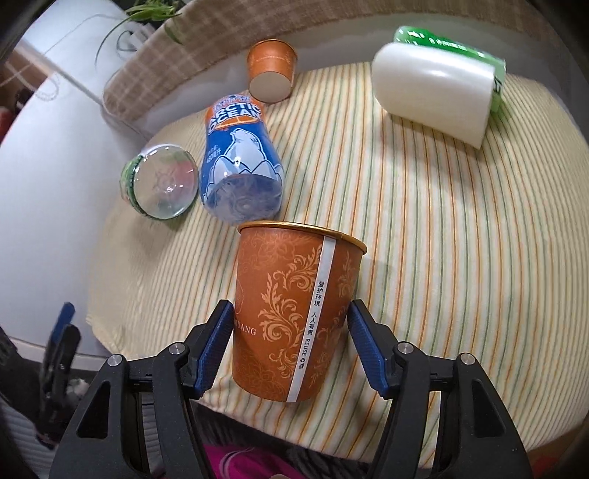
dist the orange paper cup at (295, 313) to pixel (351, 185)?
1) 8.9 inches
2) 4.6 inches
2)
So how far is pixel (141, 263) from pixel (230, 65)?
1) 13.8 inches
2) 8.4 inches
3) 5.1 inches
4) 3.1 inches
1)
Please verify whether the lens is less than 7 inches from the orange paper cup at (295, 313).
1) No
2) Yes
2)
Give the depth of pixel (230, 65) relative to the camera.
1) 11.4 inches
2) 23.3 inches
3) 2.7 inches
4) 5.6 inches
1)
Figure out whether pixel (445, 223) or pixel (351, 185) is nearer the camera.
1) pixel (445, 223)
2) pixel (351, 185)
1)
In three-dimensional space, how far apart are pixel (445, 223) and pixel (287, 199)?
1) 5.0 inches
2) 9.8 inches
1)
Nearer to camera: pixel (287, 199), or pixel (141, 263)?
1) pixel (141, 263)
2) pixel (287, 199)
2)
